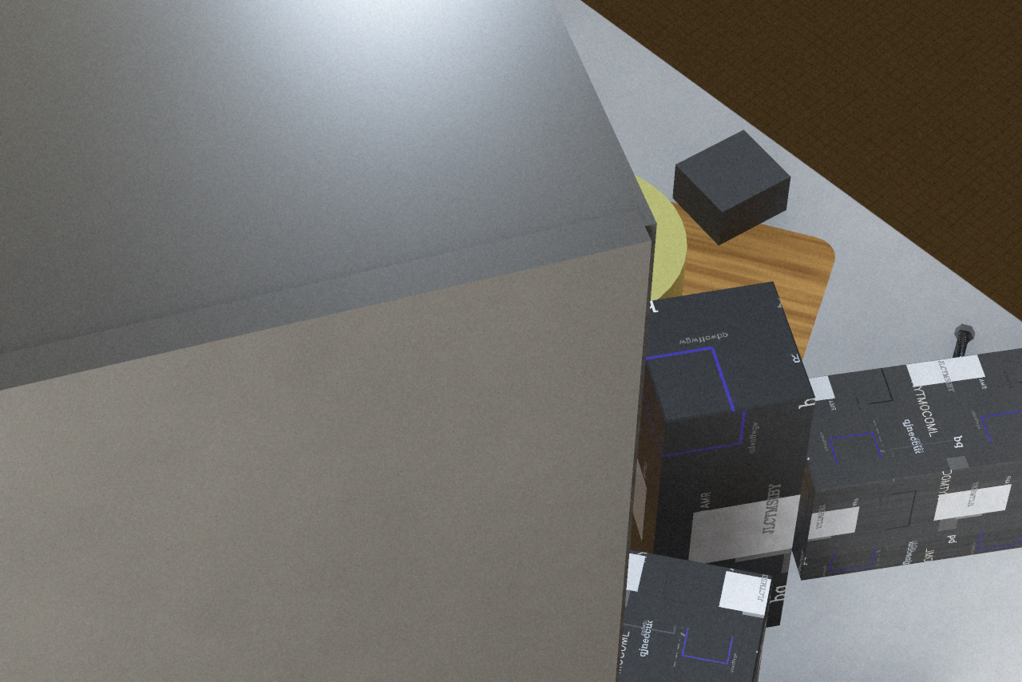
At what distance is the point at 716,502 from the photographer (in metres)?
1.364

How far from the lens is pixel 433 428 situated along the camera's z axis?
790 mm

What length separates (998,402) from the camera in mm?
1455

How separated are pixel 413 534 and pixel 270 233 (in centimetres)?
11.2

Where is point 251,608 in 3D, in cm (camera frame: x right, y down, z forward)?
(-7.3, 7.6, 82.8)

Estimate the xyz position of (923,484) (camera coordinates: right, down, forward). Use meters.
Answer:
(0.201, 0.070, 1.431)

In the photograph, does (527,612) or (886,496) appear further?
(886,496)

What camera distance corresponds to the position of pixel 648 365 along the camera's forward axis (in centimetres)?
132.7

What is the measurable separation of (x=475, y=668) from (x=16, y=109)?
22.7cm

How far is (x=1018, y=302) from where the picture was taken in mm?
2490

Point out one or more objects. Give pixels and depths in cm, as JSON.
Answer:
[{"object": "bolt", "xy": [963, 339], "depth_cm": 157.0}]

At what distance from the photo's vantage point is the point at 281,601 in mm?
830

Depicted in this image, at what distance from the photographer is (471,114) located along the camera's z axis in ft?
2.580

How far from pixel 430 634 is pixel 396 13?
0.610 feet

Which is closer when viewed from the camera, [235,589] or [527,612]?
[235,589]

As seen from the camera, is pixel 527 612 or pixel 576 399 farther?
pixel 527 612

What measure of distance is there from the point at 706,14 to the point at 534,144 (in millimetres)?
1948

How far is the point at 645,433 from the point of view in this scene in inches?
53.42
